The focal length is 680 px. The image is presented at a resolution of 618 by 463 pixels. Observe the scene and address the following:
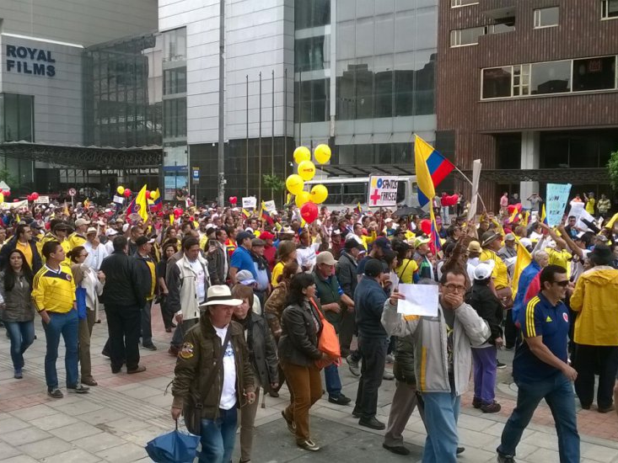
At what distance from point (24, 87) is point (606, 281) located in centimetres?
7533

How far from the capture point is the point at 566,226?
16.0 meters

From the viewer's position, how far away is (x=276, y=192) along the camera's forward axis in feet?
172

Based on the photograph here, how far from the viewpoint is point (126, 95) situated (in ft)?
229

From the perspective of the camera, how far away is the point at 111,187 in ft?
239

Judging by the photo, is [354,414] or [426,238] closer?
[354,414]

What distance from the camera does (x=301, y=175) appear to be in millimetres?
17797

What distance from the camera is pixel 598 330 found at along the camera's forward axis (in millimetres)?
7340

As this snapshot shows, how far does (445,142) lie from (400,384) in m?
38.1

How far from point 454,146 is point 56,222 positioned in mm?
34460

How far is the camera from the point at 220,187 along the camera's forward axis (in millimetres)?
30069

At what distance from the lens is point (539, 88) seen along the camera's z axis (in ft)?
123

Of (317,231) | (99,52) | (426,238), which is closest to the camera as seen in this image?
(426,238)

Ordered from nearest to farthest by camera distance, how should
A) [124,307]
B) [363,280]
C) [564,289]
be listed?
1. [564,289]
2. [363,280]
3. [124,307]

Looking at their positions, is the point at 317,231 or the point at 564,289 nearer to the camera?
the point at 564,289

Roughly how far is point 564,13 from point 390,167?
14346 mm

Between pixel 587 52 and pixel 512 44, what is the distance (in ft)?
13.3

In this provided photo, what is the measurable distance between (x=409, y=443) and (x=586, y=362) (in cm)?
246

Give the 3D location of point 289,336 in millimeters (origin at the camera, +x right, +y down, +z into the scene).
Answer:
(-182, 980, 6302)

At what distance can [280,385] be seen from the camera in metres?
6.94

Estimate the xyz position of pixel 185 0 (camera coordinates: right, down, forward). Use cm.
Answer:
(-1086, -2028, 5894)

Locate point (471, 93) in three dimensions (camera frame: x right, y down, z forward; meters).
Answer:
(9.85, -8.35, 41.16)

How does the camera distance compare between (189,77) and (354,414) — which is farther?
(189,77)
